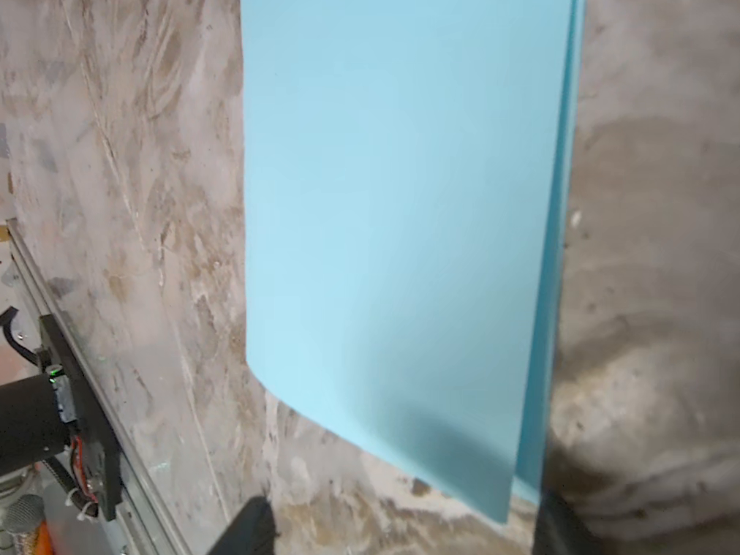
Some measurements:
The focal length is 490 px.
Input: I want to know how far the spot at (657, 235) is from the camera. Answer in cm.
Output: 7.2
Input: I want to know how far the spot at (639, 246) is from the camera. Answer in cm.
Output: 7.4
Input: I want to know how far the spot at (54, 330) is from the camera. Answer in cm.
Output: 47.1
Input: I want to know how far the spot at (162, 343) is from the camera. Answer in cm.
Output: 25.8
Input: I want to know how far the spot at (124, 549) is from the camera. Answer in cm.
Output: 39.0
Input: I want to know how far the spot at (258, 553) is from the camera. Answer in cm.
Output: 8.9
